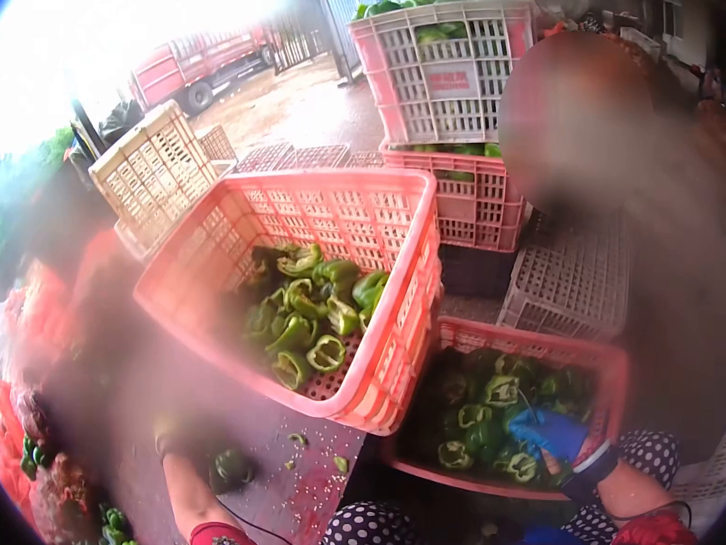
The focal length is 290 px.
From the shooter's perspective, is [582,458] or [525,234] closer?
[582,458]

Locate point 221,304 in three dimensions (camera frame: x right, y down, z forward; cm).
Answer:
(-34.4, 8.1, 62.8)

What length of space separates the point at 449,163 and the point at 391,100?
17.7 cm

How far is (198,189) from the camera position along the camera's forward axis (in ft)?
2.179

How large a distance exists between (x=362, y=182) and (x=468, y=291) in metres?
0.692

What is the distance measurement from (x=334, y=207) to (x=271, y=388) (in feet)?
1.182

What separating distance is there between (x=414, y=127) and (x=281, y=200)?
1.035ft

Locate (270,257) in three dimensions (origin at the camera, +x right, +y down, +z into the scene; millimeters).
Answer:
(-221, -34, 657)

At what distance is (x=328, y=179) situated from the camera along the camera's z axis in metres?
0.469

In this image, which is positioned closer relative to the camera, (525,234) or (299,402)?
(299,402)

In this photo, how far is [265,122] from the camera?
264.2cm

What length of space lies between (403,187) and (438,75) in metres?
0.238

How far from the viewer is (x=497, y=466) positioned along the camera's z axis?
466 mm

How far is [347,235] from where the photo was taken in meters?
0.577

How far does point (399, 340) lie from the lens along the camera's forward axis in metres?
0.355

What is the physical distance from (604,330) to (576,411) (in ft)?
0.694

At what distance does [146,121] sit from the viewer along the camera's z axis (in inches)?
18.34

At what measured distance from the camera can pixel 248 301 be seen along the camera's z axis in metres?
0.649

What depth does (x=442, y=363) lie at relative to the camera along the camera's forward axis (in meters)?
0.678

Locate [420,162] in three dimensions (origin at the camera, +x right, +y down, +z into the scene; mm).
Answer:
(125, -236, 573)
